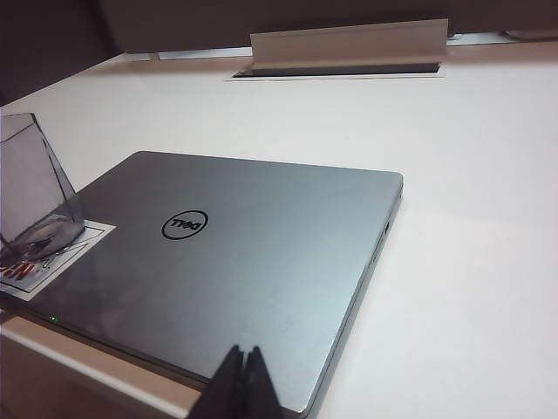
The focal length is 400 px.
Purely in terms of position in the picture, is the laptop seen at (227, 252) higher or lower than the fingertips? higher
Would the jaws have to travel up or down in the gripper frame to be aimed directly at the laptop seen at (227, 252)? down
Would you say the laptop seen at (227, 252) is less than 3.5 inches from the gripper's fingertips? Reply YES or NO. NO
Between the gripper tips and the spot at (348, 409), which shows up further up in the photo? the gripper tips
